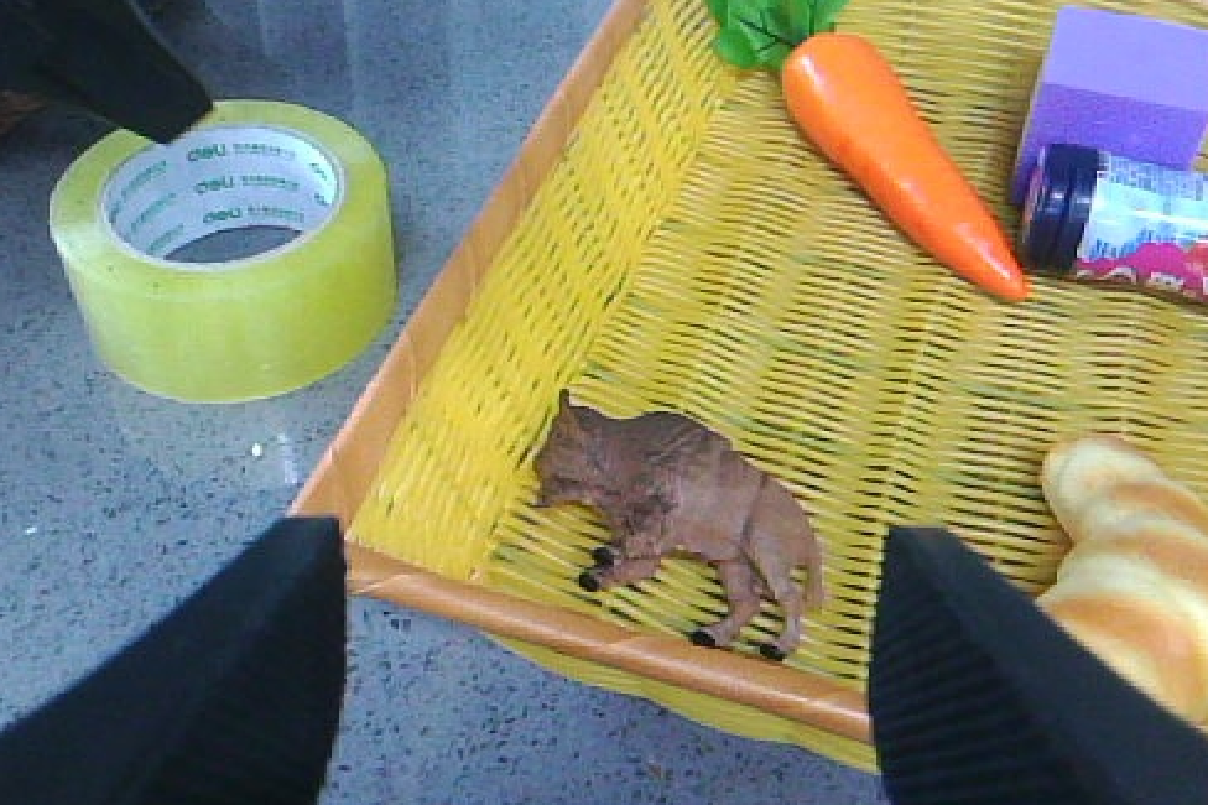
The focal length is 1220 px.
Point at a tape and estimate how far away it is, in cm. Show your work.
Pixel: (216, 330)
Opposite edges: (74, 297), (386, 210)
Apparent size = √((386 − 74)² + (297 − 210)²) = 324 px
Real size ≈ 10.4 cm
Depth = focal length × real size ÷ apparent size = 1220 × 10.4 ÷ 324 = 39.2 cm
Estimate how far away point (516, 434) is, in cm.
37.0
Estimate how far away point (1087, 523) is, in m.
0.340
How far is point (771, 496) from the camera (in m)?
0.347
